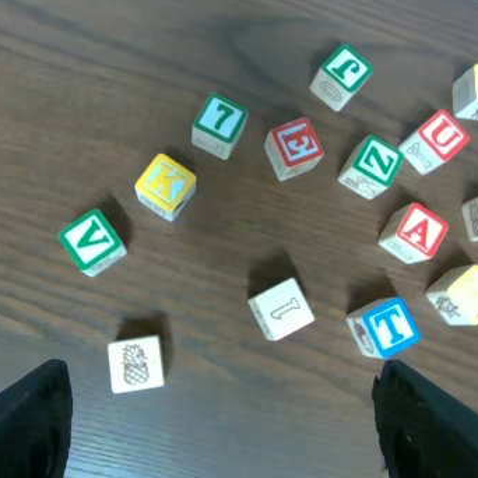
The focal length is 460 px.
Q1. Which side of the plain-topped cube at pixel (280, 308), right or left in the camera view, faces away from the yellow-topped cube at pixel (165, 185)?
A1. right

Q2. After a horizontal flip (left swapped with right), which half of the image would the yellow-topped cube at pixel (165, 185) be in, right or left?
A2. right

